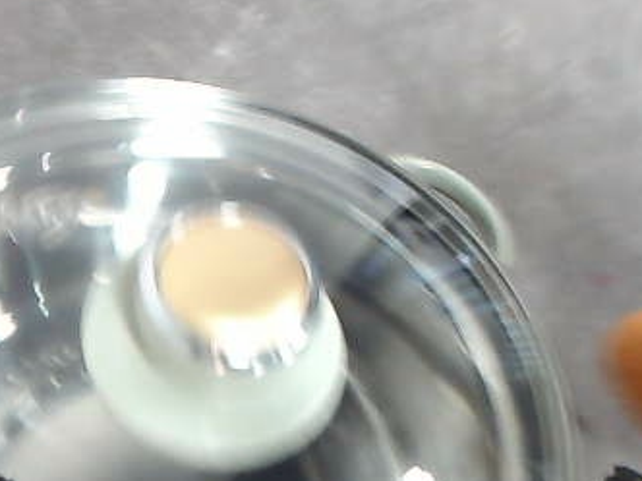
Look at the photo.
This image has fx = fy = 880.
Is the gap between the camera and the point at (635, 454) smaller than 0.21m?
no
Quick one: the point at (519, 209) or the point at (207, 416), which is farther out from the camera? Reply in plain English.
The point at (519, 209) is the farther one.
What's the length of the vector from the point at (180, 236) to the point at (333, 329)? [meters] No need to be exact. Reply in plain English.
approx 0.05m
